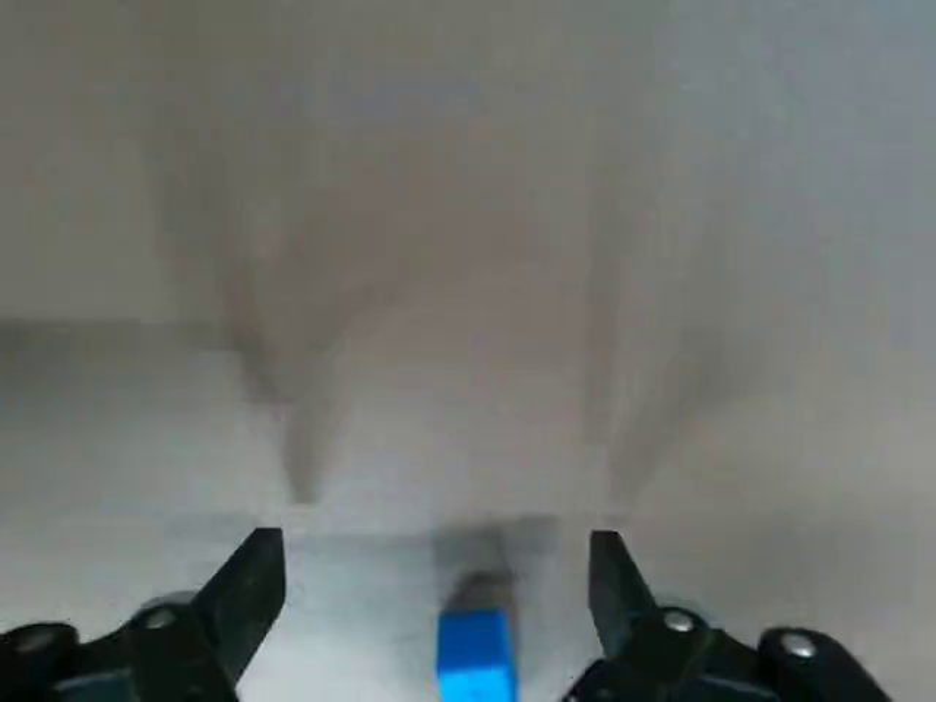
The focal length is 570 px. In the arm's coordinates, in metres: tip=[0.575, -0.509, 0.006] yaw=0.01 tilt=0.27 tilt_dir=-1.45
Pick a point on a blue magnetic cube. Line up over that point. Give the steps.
Blue magnetic cube: pixel (473, 654)
Where the gripper would land: (441, 529)
Gap right in the picture ≈ 0.009 m
Gap up in the picture ≈ -0.029 m
Picture right, in the arm's axes = (cos(yaw), sin(yaw)) = (cos(0.01), sin(0.01)) = (1.000, 0.010)
Picture up, in the arm's axes = (-sin(yaw), cos(yaw)) = (-0.010, 1.000)
Move = gap right · picture right + gap up · picture up = 0.009 · (1.000, 0.010) + (-0.029) · (-0.010, 1.000) = (0.009, -0.029) m
Target = tip + move = (0.575, -0.509) + (0.009, -0.029) = (0.584, -0.538) m
Distance to move = √(0.009² + (-0.029)²) = 0.030 m
Lined up already (within 0.02 m)? 0.030 ≥ 0.02, so no
